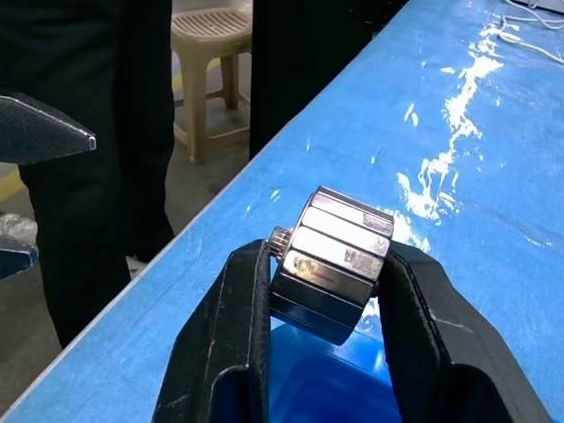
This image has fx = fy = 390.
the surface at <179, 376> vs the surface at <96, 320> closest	the surface at <179, 376>
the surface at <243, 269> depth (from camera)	84 mm
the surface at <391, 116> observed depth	337 mm
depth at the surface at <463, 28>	551 mm
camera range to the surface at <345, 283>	89 mm
